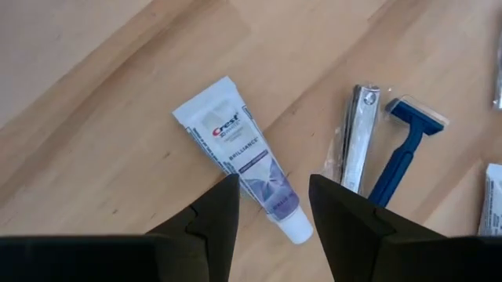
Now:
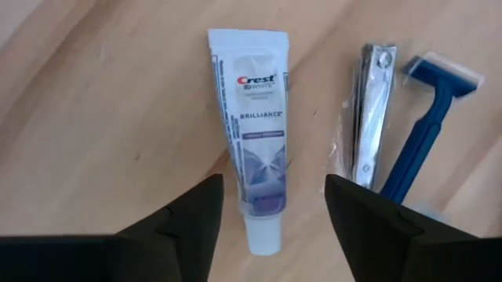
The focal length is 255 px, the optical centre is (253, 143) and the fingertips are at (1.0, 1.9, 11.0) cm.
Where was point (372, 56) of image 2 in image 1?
[360, 95]
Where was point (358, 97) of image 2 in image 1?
[347, 126]
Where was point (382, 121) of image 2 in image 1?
[366, 146]
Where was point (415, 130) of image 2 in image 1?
[393, 156]
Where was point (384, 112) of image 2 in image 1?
[369, 140]
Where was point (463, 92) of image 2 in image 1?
[432, 130]
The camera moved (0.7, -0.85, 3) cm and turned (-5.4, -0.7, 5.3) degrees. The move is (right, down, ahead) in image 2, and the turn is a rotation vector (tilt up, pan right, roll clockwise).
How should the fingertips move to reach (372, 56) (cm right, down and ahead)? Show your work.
Match in image 1: (360, 95)
Lens distortion: small
Corrected for the turn = (360, 95) rotated by (5.4, 0.7, -5.3) degrees = (360, 59)
Parallax in x = 360 - 372 = -12 px
Pixels from centre = 360 - 253 = 107 px
Depth = (focal length × move right - pixels from centre × move ahead) / parallax = (255 × 0.7 - 107 × 3) / (-12) = (178.5 - 321) / (-12) = -142.5 / (-12) = 11.9 cm
Right of the camera ≈ 5.7 cm
Down from the camera ≈ -4.1 cm
Offset = (right, down, depth) - fingertips = (5.7, -4.1, 11.9) - (1.0, 1.9, 11.0) = (4.7, -6.0, 0.9) cm
Is that point where the fingertips would close? no
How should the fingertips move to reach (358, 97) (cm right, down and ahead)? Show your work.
Match in image 1: (347, 126)
Lens distortion: small
Corrected for the turn = (347, 126) rotated by (5.4, 0.7, -5.3) degrees = (349, 93)
Parallax in x = 349 - 358 = -9 px, too small to triangulate
Depth ≈ 12.7 cm
Right of the camera = (x - centre x) × depth / focal length = (358 - 253) × 12.7 / 255 = 5.2 cm
Down from the camera = (y - centre y) × depth / focal length = (97 - 143) × 12.7 / 255 = -2.3 cm
Offset = (right, down, depth) - fingertips = (5.2, -2.3, 12.7) - (1.0, 1.9, 11.0) = (4.2, -4.2, 1.7) cm
Is that point where the fingertips would close? no
